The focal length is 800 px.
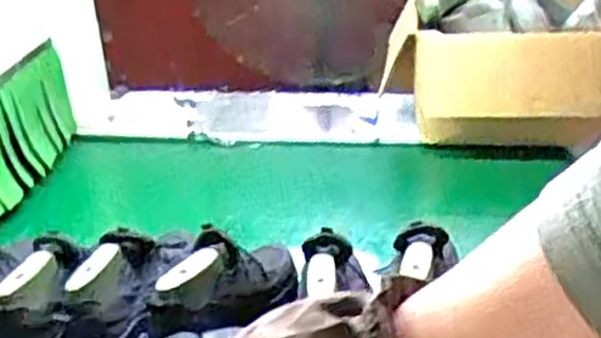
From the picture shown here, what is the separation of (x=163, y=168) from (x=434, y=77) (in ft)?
2.031

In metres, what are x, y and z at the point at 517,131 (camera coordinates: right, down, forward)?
(0.434, -0.074, 1.594)

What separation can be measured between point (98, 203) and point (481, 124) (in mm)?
802

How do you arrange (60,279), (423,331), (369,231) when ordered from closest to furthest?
(423,331), (60,279), (369,231)

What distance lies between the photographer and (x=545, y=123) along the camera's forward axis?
5.153ft

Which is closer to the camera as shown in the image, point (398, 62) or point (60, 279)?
point (60, 279)

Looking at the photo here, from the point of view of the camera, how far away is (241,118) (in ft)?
5.754

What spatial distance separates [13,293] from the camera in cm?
107.4

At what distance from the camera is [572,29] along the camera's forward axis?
1.447m

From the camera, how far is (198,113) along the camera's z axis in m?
1.814

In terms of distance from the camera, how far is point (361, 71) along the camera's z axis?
7.448ft

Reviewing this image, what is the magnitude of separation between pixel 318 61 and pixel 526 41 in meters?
0.766

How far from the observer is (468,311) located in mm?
306

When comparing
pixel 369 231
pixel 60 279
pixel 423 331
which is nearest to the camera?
pixel 423 331

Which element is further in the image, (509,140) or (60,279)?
(509,140)

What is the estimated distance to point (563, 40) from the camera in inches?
56.54

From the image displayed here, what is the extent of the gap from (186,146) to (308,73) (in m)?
0.553

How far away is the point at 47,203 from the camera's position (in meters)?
1.600

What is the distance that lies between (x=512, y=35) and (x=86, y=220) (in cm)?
93.6

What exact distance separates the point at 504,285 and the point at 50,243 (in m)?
0.945

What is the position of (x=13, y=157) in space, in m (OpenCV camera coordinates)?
(-0.545, -0.022, 1.512)

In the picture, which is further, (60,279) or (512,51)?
(512,51)

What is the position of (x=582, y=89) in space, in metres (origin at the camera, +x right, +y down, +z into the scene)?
(0.517, -0.146, 1.468)
